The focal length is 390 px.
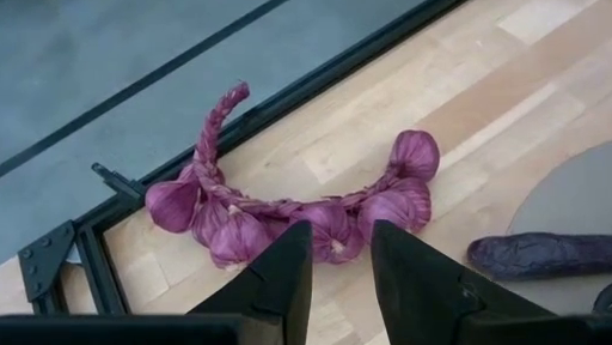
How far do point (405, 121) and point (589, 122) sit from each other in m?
0.18

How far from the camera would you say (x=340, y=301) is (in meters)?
0.34

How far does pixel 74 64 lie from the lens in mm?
2065

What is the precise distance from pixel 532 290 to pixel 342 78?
0.954ft

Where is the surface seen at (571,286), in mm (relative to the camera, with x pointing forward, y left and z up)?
(311, -215, -92)

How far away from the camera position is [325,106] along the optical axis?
44.8 centimetres

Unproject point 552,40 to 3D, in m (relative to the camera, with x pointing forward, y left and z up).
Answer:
(0.438, -0.279, 0.150)

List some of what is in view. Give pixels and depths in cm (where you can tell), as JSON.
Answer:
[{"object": "purple garlic string", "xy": [274, 206]}, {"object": "dark purple long vegetable", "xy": [568, 253], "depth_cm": 29.9}]

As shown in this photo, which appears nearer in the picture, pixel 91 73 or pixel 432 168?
pixel 432 168

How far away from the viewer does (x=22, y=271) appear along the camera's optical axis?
39.2 cm

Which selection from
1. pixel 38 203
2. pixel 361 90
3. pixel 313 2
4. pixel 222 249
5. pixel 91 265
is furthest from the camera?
pixel 313 2

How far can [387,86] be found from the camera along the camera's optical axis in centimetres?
44.5

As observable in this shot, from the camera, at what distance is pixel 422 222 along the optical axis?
322 millimetres

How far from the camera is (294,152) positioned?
1.397 ft

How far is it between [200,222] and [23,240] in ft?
5.37

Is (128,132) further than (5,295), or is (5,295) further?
(128,132)

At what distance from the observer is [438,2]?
483 mm

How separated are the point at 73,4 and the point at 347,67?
258.0 cm
